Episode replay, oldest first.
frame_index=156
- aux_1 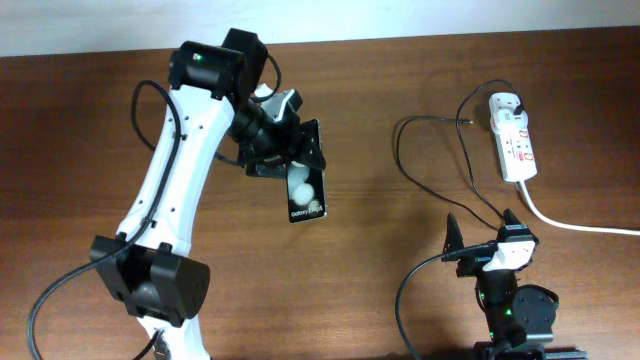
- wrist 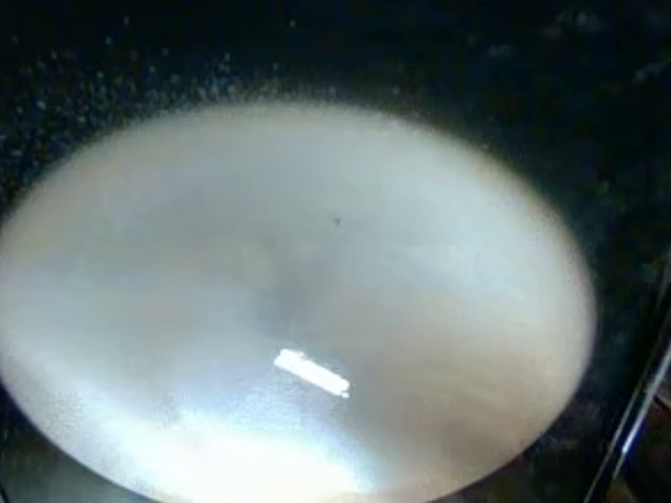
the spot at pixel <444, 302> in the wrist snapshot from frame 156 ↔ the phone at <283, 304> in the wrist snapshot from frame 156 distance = 0.014 m
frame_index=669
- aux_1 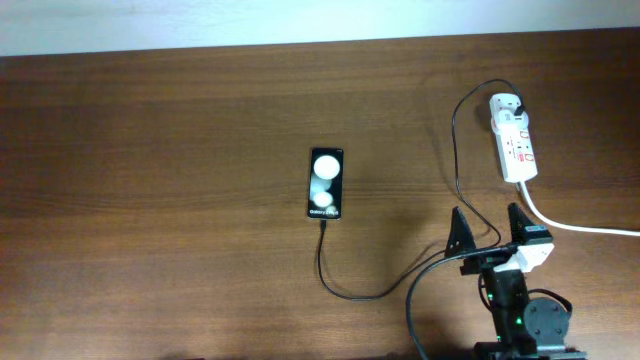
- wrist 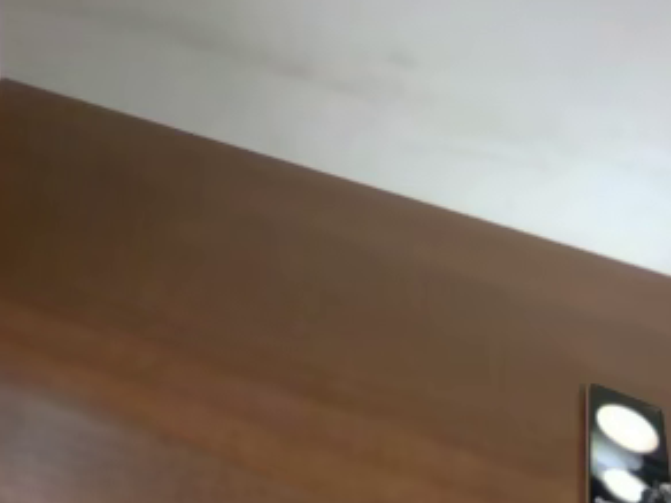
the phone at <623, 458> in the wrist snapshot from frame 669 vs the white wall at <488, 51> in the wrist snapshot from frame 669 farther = the white wall
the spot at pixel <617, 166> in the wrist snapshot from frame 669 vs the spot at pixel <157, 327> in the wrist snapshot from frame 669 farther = the spot at pixel <617, 166> in the wrist snapshot from frame 669
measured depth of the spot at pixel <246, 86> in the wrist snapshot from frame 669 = 0.932 m
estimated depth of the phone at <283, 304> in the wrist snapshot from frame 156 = 0.066 m
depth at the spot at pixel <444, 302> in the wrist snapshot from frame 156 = 0.067 m
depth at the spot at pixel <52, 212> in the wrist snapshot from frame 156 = 0.061 m
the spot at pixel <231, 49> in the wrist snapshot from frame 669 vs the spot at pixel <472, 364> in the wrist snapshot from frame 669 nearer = the spot at pixel <472, 364> in the wrist snapshot from frame 669
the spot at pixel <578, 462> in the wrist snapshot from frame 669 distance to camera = 0.630 m
